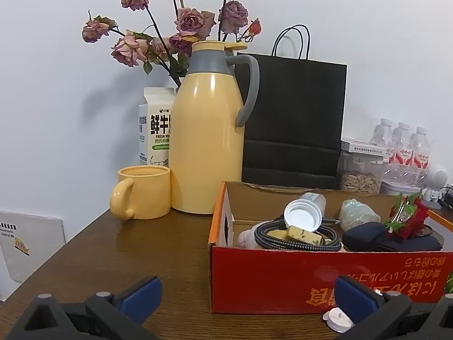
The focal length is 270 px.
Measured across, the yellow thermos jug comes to 13 centimeters.
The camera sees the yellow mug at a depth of 42 centimeters.
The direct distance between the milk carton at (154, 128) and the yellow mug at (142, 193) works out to 16 centimeters.
